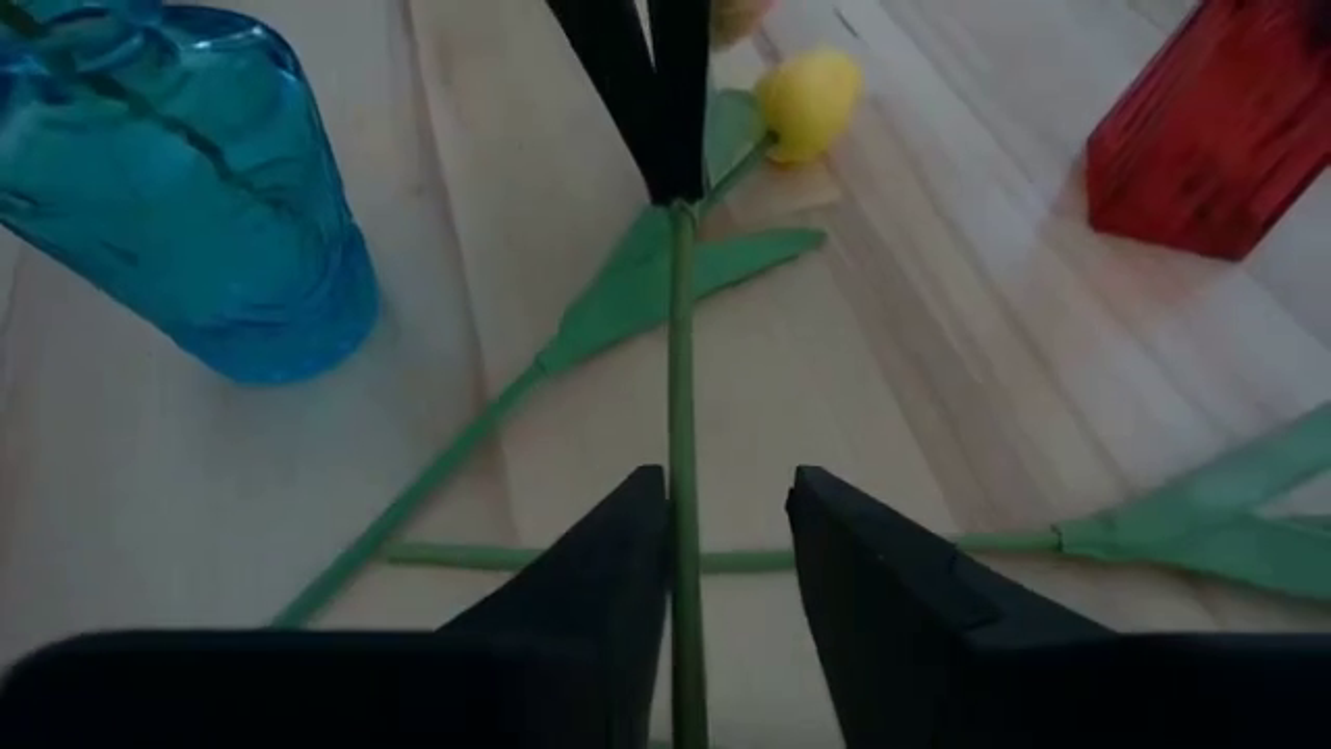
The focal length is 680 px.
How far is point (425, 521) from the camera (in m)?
0.178
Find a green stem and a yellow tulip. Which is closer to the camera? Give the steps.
Green stem: at (325, 585), depth ≈ 16.8 cm
Yellow tulip: at (805, 92), depth ≈ 23.1 cm
Comparison: 16.8 < 23.1
Closer: green stem
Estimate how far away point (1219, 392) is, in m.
0.203
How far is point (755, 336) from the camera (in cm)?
21.0
